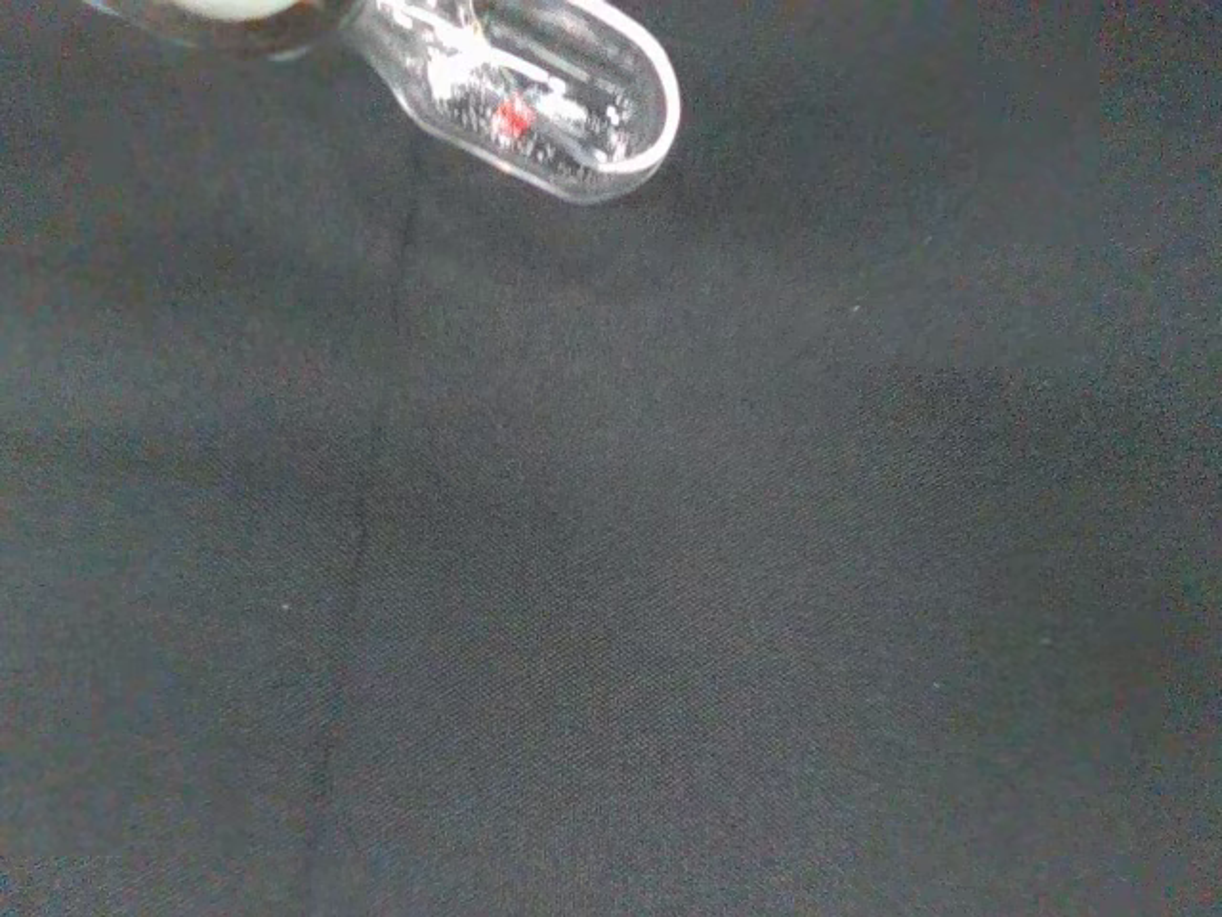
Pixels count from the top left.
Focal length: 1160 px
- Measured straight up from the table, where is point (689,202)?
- 0.0 cm
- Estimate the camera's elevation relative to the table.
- 20.7 cm
